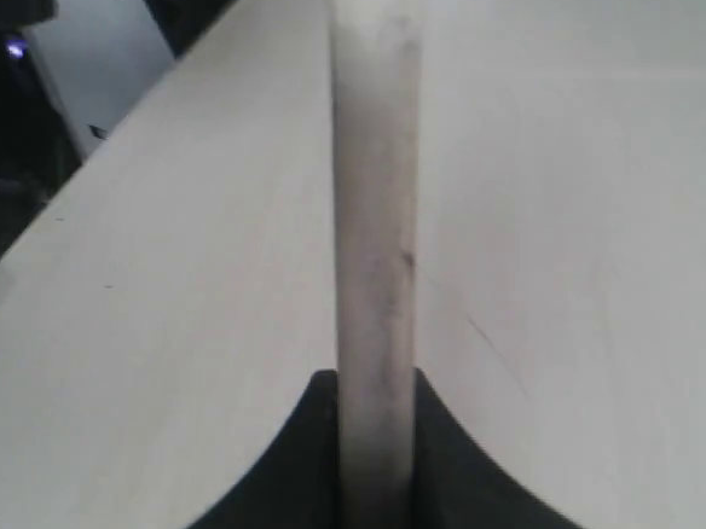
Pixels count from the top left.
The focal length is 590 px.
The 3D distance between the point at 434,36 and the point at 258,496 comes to 67 cm.
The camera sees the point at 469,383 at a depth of 33 cm.
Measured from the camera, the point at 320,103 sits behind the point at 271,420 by 26 cm.
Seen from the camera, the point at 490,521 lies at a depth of 7 cm.
